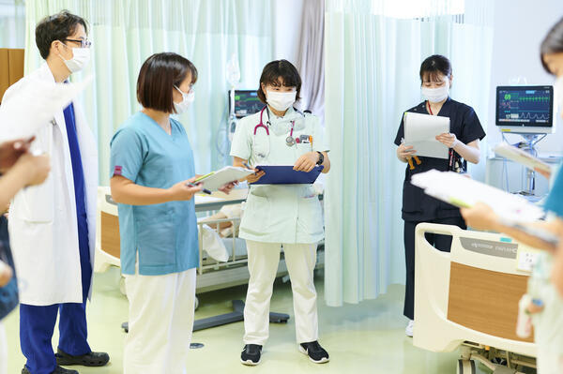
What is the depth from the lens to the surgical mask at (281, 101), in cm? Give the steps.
Edge pixels: (266, 100), (295, 100)
Actual span across the line of sight ≈ 14.7 cm
Span in the image = 295 − 266 = 29 px
Focal length ≈ 780 px
Depth = focal length × actual span ÷ span in the image = 780 × 14.7 ÷ 29 = 395.4 cm
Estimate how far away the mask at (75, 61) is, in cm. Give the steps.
Edge pixels: (63, 60), (89, 60)
Actual span across the line of sight ≈ 12.6 cm
Span in the image = 89 − 63 = 26 px
Depth = focal length × actual span ÷ span in the image = 780 × 12.6 ÷ 26 = 378.0 cm
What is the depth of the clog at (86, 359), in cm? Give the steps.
Edge pixels: (56, 358), (109, 359)
Actual span across the line of sight ≈ 28.0 cm
Span in the image = √((109 − 56)² + (359 − 358)²) = 53 px
Depth = focal length × actual span ÷ span in the image = 780 × 28.0 ÷ 53 = 412.1 cm
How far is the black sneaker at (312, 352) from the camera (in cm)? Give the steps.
Edge pixels: (305, 342), (325, 363)
Actual span across the line of sight ≈ 15.6 cm
Span in the image = √((325 − 305)² + (363 − 342)²) = 29 px
Depth = focal length × actual span ÷ span in the image = 780 × 15.6 ÷ 29 = 419.6 cm
